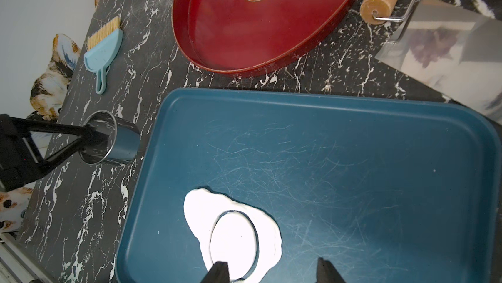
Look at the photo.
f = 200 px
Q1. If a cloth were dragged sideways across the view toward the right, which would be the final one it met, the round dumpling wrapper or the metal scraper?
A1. the metal scraper

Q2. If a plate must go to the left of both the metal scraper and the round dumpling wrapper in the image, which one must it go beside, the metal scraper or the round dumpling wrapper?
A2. the round dumpling wrapper

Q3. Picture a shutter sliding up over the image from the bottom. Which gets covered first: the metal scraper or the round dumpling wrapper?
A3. the round dumpling wrapper

